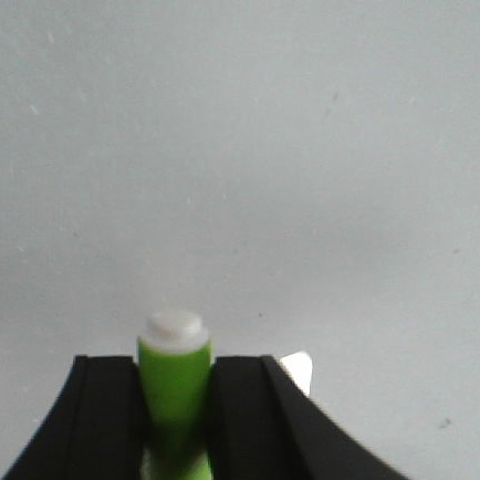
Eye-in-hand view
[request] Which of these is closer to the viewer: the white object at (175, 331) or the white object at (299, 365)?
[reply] The white object at (175, 331).
